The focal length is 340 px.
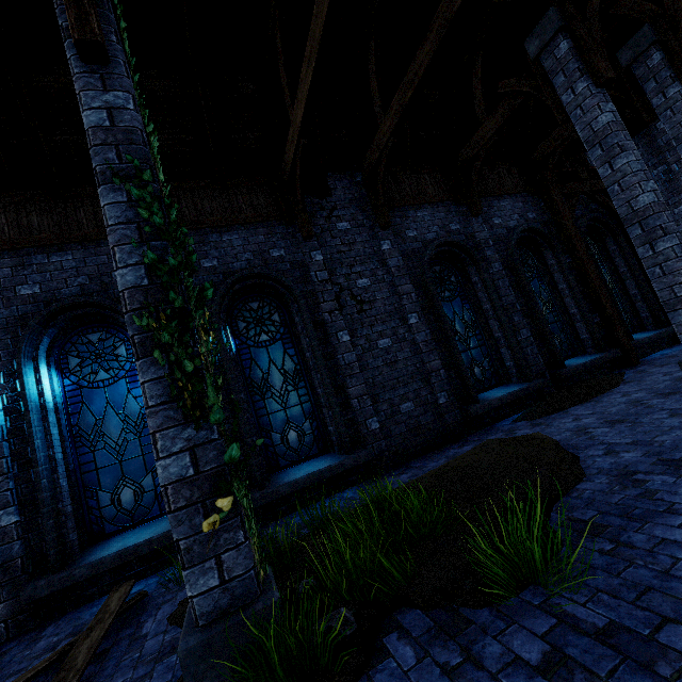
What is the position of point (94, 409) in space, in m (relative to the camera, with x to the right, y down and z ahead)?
(-4.39, 1.22, 6.06)

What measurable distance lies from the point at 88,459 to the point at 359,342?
542cm

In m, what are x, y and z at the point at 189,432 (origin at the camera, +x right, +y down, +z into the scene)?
(-1.18, 0.71, 2.65)

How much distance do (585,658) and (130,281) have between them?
3861 millimetres

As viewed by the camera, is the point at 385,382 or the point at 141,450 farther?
the point at 385,382

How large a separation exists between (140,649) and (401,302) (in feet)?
23.2

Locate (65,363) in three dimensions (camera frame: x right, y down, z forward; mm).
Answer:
(-4932, 410, 6105)

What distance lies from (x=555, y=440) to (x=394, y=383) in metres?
3.15

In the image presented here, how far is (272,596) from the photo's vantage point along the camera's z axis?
2486mm

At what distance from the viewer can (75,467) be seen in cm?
577

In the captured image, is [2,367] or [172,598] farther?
[2,367]

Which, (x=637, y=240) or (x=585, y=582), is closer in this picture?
(x=585, y=582)

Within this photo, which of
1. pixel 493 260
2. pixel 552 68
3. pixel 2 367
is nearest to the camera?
pixel 2 367

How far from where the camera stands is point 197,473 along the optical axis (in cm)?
259

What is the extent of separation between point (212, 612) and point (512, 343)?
27.3ft

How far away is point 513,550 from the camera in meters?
2.67

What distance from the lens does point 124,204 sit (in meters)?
2.95

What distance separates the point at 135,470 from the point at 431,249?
7.82m

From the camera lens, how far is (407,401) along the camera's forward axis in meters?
7.54

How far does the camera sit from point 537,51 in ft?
21.9

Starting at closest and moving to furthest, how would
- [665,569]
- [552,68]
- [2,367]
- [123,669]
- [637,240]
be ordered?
[665,569] → [123,669] → [2,367] → [637,240] → [552,68]

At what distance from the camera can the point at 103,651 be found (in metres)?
3.53

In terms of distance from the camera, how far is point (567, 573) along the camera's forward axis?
2.24 m
